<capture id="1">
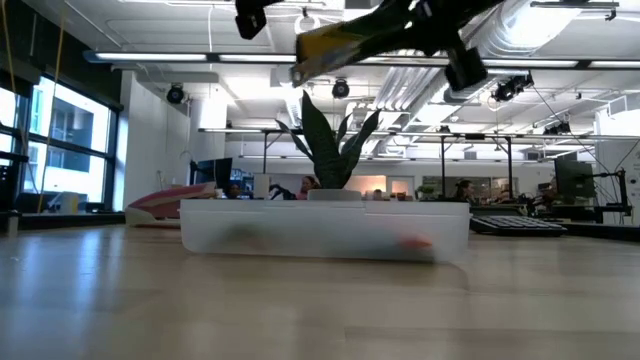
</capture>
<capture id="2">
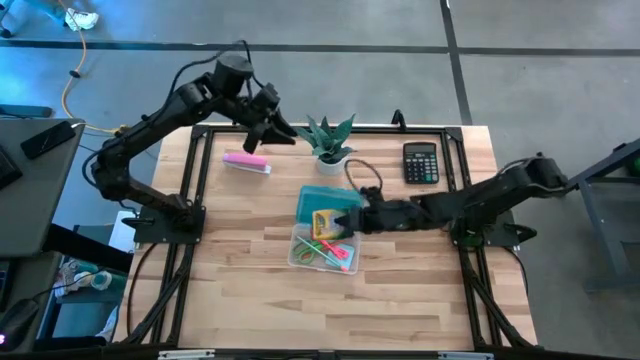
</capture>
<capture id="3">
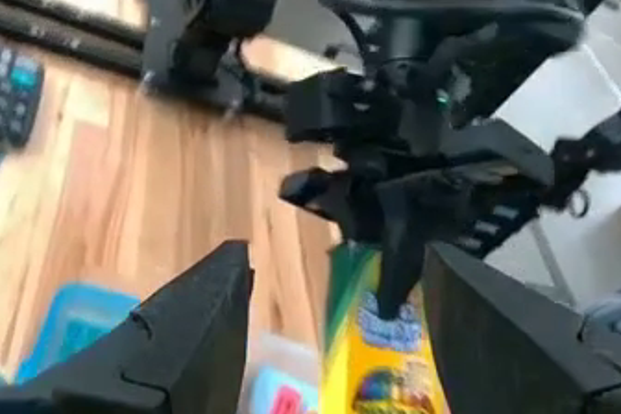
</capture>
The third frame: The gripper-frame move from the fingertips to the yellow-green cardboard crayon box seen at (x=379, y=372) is 4.0 cm right, 17.7 cm down and 19.2 cm forward.
